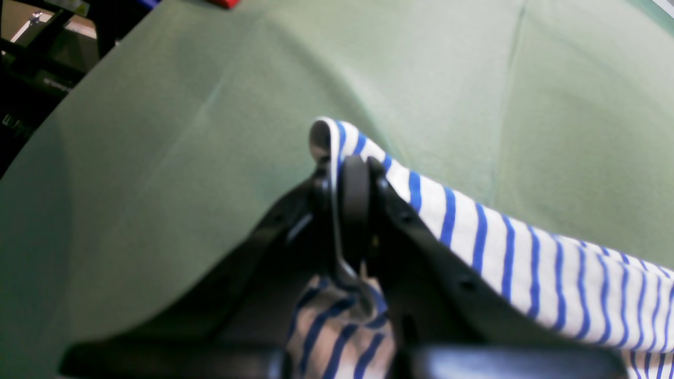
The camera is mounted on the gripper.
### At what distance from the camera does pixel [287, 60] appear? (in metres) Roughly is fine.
It's 0.26 metres away.

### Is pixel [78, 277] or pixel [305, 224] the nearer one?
Pixel [305, 224] is closest.

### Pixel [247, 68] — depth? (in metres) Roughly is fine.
The camera is 0.26 metres from pixel [247, 68].

